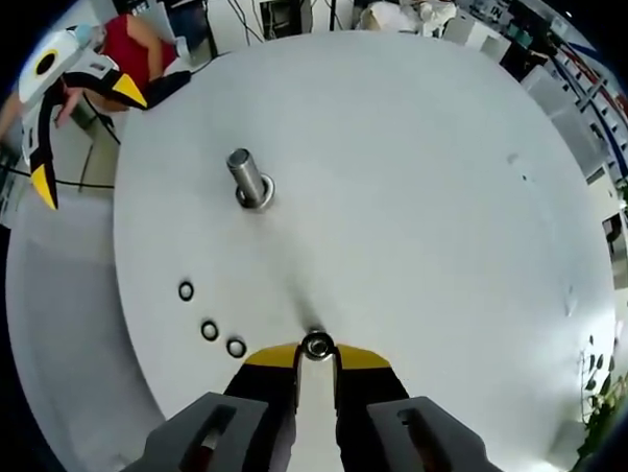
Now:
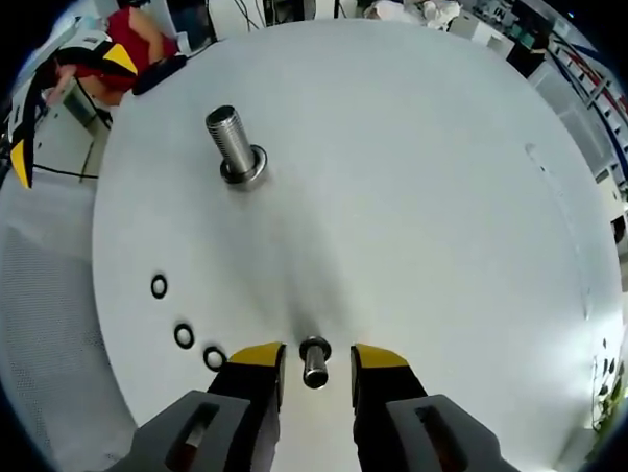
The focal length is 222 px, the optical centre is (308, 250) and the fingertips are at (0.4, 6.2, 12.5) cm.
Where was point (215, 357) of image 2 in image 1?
[237, 346]
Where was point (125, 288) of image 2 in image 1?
[153, 293]
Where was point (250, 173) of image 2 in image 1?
[262, 199]
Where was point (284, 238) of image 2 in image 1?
[291, 252]
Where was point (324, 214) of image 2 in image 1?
[323, 231]
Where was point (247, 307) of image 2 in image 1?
[263, 306]
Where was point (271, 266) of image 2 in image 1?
[282, 275]
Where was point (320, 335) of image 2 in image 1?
[325, 333]
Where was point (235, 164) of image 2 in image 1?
[249, 192]
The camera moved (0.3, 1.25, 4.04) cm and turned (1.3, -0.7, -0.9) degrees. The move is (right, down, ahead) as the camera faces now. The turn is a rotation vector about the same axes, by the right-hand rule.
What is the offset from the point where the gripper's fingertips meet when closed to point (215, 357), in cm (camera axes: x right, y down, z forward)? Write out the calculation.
Match in image 1: (237, 346)
Lens distortion: too large to triangulate
Estimated depth ≈ 12.9 cm
Right of the camera ≈ -6.3 cm
Down from the camera ≈ 7.3 cm
Offset = (right, down, depth) - fingertips = (-6.3, 7.3, 12.9) - (0.4, 6.2, 12.5) = (-6.7, 1.1, 0.4) cm
If I closed now, would that point be between the fingertips? no
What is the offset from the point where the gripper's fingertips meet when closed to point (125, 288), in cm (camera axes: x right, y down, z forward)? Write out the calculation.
Match in image 1: (153, 293)
Lens distortion: too large to triangulate
Estimated depth ≈ 14.4 cm
Right of the camera ≈ -16.1 cm
Down from the camera ≈ 3.4 cm
Offset = (right, down, depth) - fingertips = (-16.1, 3.4, 14.4) - (0.4, 6.2, 12.5) = (-16.5, -2.8, 1.9) cm
If I closed now, would that point be between the fingertips? no
